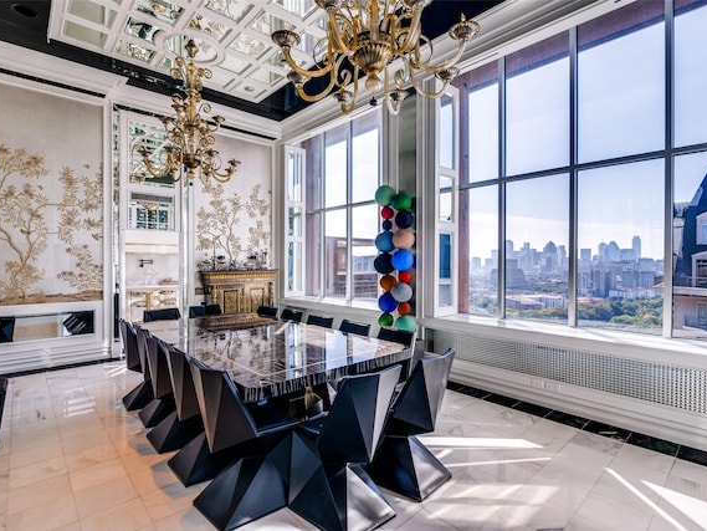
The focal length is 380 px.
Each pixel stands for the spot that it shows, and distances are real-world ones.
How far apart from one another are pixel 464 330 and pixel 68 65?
20.5 feet

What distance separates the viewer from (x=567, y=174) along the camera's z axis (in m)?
4.21

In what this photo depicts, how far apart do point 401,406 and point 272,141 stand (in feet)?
21.2

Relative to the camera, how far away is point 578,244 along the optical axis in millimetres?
4113

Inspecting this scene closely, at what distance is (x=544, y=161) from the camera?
441 centimetres

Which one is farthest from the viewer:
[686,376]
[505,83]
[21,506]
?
[505,83]

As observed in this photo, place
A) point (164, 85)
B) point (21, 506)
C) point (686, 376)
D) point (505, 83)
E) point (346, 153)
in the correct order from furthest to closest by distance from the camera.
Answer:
point (346, 153) → point (164, 85) → point (505, 83) → point (686, 376) → point (21, 506)

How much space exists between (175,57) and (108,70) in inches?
63.0

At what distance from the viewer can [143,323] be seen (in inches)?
167

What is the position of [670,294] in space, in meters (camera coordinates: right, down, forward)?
(2.87, 0.26, 3.52)

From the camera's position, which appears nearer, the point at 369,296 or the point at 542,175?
the point at 542,175

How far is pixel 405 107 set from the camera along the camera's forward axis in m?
5.12

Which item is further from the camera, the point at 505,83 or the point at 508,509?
the point at 505,83

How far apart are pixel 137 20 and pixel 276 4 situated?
5.44 ft

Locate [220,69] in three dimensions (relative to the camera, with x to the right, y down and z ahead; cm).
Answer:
(-192, -283, 543)

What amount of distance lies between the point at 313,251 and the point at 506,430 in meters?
5.04

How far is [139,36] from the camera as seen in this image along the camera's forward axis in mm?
4583

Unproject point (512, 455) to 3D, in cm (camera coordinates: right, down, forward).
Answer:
(120, 144, 291)

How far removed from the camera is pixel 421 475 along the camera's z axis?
8.09 feet

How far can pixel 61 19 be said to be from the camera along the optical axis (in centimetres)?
421

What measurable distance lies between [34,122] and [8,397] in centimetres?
350

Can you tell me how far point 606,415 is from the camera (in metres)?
3.47

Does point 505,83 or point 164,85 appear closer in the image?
point 505,83
